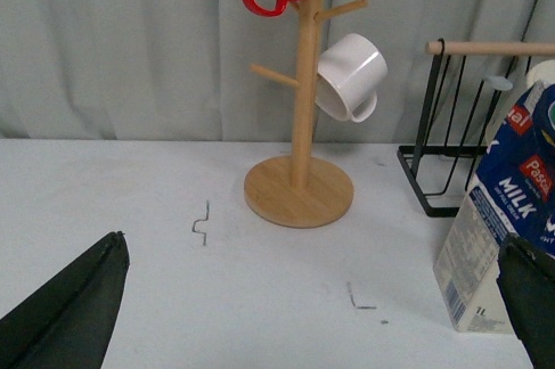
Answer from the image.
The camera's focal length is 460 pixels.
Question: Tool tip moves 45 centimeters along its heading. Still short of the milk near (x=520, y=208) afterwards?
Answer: no

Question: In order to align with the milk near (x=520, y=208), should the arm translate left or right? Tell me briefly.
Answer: Right for the milk near (x=520, y=208).

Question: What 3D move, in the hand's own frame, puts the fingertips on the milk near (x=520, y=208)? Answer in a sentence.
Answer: Go 18.1 centimeters right, 14.0 centimeters down and 18.5 centimeters forward.

